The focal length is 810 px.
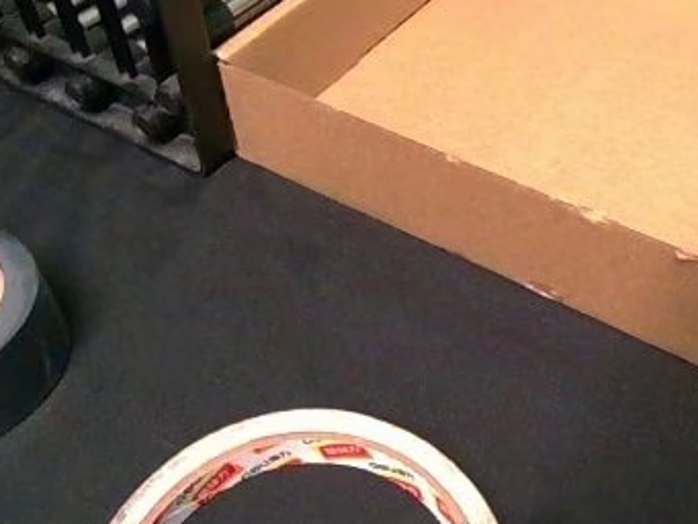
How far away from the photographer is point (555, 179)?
0.263 meters

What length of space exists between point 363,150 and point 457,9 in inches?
5.14

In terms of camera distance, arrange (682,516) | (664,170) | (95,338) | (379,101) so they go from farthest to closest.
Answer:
(379,101) → (664,170) → (95,338) → (682,516)

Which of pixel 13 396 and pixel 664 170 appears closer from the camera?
pixel 13 396

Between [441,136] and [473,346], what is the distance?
9.2 centimetres

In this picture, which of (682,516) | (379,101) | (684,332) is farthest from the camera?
(379,101)

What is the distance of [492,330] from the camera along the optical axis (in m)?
0.223

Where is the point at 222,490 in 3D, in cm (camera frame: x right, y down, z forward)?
(-3.0, 5.5, 19.8)

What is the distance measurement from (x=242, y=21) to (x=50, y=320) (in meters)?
0.111

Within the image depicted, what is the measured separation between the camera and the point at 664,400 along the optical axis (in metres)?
0.202

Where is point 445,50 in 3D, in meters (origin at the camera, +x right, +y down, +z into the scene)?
(0.038, -0.083, 0.318)

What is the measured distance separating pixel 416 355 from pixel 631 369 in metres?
0.059

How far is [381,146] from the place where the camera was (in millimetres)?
232

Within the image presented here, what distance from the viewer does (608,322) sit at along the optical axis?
21.9cm

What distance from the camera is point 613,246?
0.655ft

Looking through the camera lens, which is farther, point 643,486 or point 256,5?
point 256,5

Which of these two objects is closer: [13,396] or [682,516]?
[682,516]

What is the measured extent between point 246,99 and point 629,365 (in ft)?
0.461

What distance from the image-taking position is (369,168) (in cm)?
24.3

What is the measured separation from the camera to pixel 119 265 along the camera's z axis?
0.829ft

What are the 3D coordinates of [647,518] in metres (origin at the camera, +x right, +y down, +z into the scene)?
(0.071, 0.061, 0.180)

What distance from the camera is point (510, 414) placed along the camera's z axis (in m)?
0.204

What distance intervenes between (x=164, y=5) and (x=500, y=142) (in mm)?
115
